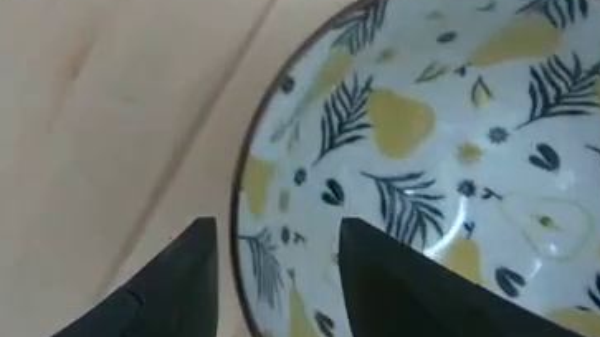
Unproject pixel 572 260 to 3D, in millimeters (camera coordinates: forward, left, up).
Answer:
(151, -70, -24)

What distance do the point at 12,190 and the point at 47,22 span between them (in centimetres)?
5.5

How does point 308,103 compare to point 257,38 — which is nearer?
point 308,103

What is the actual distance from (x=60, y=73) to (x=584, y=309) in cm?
16.2

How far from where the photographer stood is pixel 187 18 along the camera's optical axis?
0.165 meters

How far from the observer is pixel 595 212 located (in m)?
0.148

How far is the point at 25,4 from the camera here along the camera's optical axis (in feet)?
0.511

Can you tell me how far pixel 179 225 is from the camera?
0.557 feet

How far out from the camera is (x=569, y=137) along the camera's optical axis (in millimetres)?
145

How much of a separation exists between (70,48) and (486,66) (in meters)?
0.120

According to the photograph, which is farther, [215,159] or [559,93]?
[215,159]

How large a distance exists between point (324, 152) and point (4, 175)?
0.101m

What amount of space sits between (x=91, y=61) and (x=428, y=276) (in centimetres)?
12.5

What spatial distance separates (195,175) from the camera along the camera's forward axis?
0.169 metres

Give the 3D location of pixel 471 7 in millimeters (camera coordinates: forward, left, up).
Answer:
(127, -39, 37)

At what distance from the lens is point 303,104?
0.134m

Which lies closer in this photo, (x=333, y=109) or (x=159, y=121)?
(x=333, y=109)

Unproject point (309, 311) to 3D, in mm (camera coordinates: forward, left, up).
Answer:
(139, -2, -36)

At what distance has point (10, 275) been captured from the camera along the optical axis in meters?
0.162

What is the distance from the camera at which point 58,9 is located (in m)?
0.158

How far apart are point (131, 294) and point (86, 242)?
4.15 inches
